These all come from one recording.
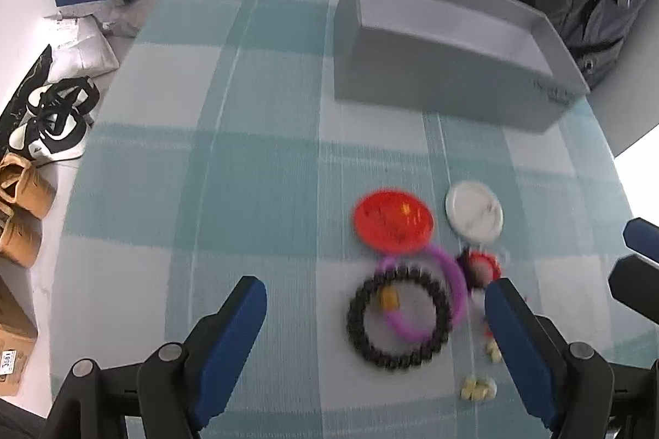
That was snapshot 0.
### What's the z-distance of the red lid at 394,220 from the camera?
7.1 inches

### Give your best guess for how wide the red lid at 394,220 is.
1.8 inches

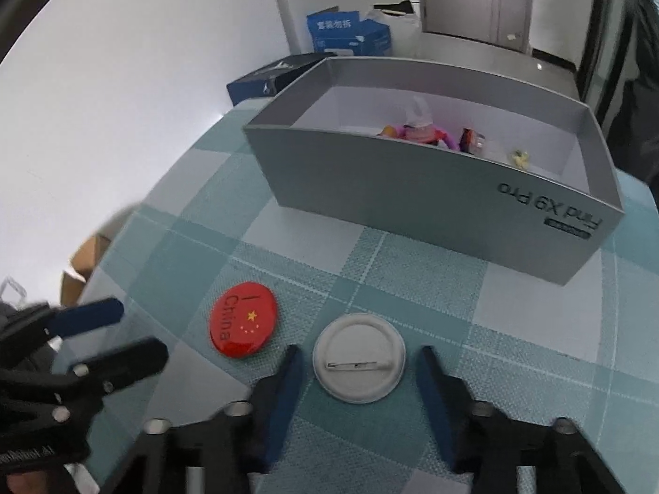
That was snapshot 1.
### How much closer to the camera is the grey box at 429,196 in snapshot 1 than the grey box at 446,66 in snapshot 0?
2.7 inches

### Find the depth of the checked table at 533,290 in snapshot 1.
5.3 inches

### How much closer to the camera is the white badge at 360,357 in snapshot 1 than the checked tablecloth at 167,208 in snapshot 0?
1.0 inches

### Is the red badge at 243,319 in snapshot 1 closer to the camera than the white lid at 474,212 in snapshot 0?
yes

